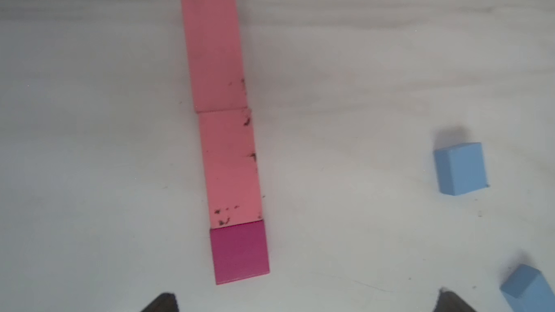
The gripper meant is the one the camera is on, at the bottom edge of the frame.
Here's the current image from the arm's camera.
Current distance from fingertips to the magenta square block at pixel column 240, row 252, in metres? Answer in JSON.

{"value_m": 0.069}

